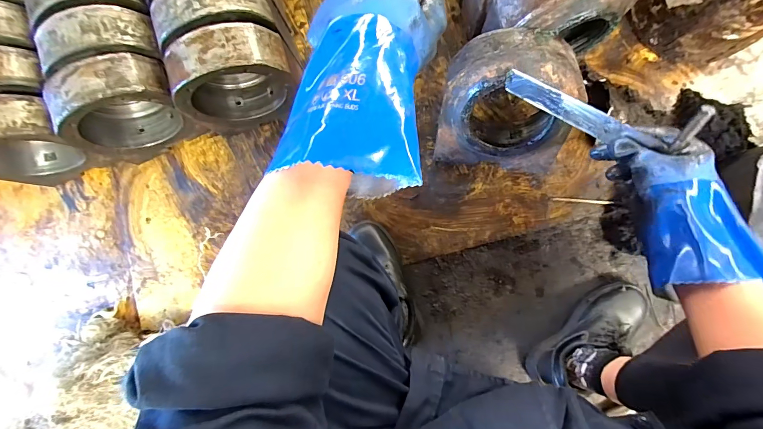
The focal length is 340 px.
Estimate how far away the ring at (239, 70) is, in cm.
64.4
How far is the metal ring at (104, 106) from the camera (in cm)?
68.2
